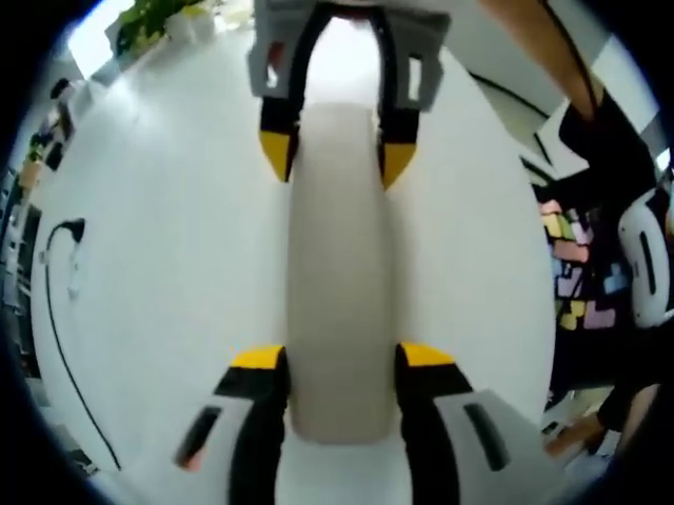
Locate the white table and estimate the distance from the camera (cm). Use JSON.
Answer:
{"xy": [158, 263], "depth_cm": 13.7}

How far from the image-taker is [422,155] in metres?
0.178

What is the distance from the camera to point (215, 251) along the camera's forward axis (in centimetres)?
14.3

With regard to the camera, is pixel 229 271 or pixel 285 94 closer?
pixel 285 94

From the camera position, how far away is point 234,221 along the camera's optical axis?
151mm

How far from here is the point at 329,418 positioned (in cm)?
8.5

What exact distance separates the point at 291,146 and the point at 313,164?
0.070 feet

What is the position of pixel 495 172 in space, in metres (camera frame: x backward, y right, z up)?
(-0.182, 0.161, 0.082)

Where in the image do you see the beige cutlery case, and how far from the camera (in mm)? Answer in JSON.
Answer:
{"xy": [339, 274], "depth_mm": 105}

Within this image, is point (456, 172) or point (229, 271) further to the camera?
point (456, 172)

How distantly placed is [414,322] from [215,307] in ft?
0.455

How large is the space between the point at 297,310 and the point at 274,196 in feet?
0.311

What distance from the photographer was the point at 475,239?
159 millimetres

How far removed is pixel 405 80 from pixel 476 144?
0.157 metres

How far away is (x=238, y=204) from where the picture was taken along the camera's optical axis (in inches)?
6.08

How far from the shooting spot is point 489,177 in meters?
0.179

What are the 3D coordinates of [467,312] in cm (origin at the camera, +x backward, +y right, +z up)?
(-14.2, 9.3, -4.8)

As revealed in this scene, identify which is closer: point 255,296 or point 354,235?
point 354,235

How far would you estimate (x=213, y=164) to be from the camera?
164mm
